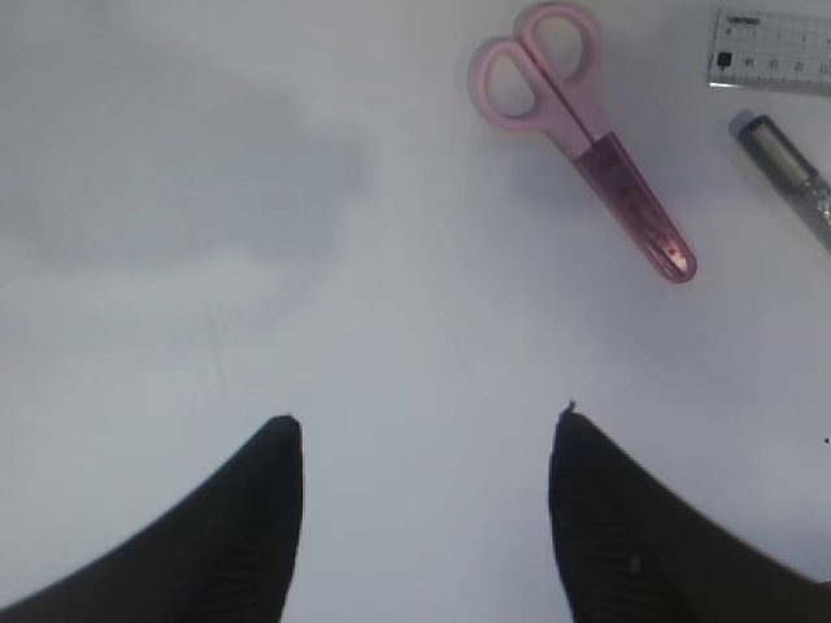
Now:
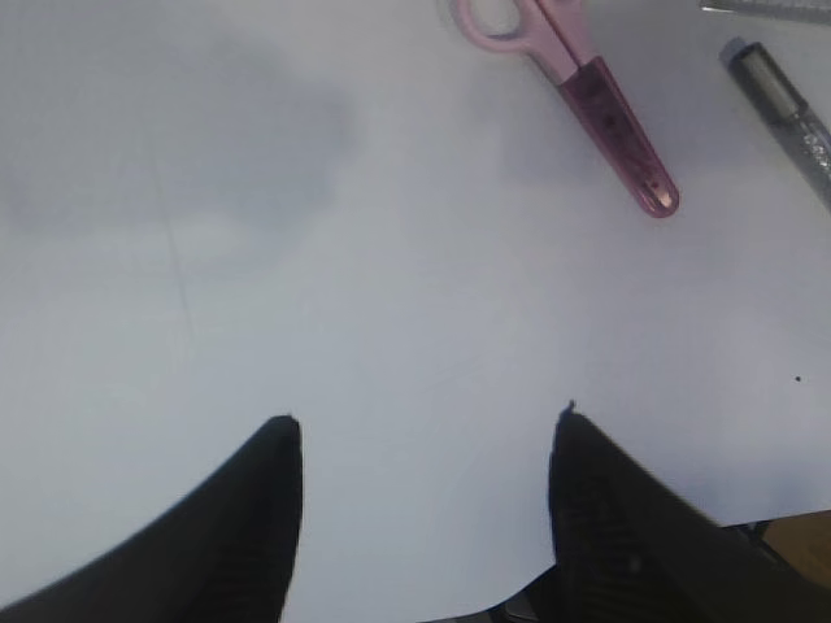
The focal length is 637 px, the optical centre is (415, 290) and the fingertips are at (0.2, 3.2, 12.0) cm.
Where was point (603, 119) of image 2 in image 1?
[617, 190]
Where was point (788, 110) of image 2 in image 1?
[799, 178]
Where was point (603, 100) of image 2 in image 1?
[617, 173]
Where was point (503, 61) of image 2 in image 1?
[518, 138]
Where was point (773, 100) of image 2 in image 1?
[783, 169]
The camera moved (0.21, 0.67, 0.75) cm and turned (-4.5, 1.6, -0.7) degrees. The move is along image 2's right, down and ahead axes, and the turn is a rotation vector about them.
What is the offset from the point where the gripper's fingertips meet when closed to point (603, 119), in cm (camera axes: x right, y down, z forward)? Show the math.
In image 1: (617, 190)
Lens distortion: small
Without the rotation = (617, 190) rotated by (4.5, -1.6, 0.7) degrees = (602, 141)
Disparity in y = 141 - 119 = 22 px
Pixels from centre = 141 - 290 = -149 px
Depth = (focal length * move down - pixels from centre * move ahead) / disparity = (637 * 0.67 - (-149) * 0.75) / 22 = (426.79 - (-111.75)) / 22 = 538.54 / 22 = 24.5 cm
Right of the camera = (x - centre x) * depth / focal length = (603 - 415) * 24.5 / 637 = 7.2 cm
Down from the camera = (y - centre y) * depth / focal length = (119 - 290) * 24.5 / 637 = -6.6 cm
From the fingertips = (right, down, depth) - fingertips = (7.2, -6.6, 24.5) - (0.2, 3.2, 12.0) = (7.0, -9.8, 12.5) cm
Would the fingertips close on that exact spot? no
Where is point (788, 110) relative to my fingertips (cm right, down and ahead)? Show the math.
In image 1: (799, 178)
Lens distortion: small
Without the rotation = (799, 178) rotated by (4.5, -1.6, 0.7) degrees = (783, 133)
Disparity in y = 133 - 110 = 23 px
Pixels from centre = 133 - 290 = -157 px
Depth = (focal length * move down - pixels from centre * move ahead) / disparity = (637 * 0.67 - (-157) * 0.75) / 23 = (426.79 - (-117.75)) / 23 = 544.54 / 23 = 23.7 cm
Right of the camera: about 13.7 cm
Down from the camera: about -6.6 cm
From the fingertips = (right, down, depth) - fingertips = (13.7, -6.6, 23.7) - (0.2, 3.2, 12.0) = (13.5, -9.8, 11.7) cm
Would the fingertips close on that exact spot? no
